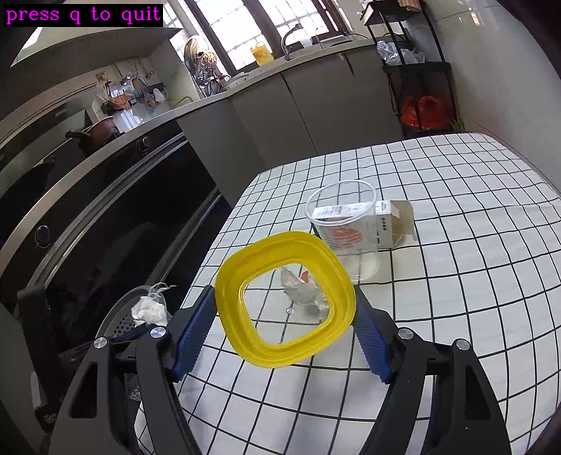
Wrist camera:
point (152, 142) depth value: 0.614 metres
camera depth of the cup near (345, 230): 0.182 metres
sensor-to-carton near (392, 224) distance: 0.221 metres
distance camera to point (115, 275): 0.472 metres
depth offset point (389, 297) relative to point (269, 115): -0.916 metres
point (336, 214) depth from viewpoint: 0.249 metres
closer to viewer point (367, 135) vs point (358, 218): point (358, 218)
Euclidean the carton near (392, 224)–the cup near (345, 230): 0.081 metres
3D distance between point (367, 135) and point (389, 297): 1.122 metres
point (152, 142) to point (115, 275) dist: 0.470 metres
